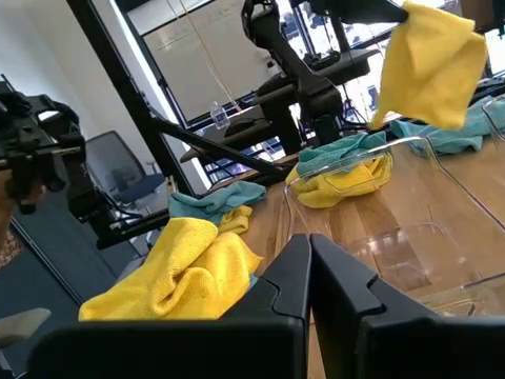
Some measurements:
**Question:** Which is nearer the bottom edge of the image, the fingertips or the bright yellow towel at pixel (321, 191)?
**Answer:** The fingertips are nearer the bottom of the image than the bright yellow towel at pixel (321, 191).

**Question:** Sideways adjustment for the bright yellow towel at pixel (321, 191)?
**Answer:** That's 2.2 in right.

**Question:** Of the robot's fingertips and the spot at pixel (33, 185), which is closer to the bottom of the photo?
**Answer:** The robot's fingertips are nearer the bottom of the photo than the spot at pixel (33, 185).

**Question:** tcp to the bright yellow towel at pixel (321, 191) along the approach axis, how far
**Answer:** It's 16.5 in.

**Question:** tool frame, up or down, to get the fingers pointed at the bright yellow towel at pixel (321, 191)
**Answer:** Go down.

